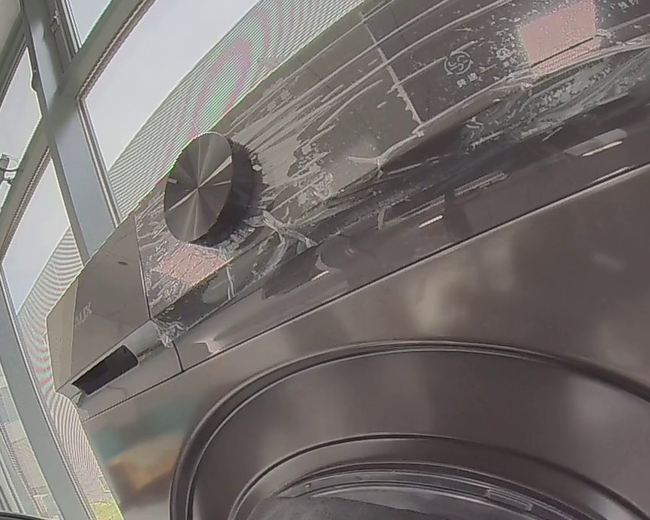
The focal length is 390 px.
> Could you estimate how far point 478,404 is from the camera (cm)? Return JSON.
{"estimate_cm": 15.3}
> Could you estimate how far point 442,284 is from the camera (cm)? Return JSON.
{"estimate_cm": 15.6}
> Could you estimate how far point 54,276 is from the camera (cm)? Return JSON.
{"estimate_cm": 163.6}
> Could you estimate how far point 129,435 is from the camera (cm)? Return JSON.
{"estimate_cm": 27.6}
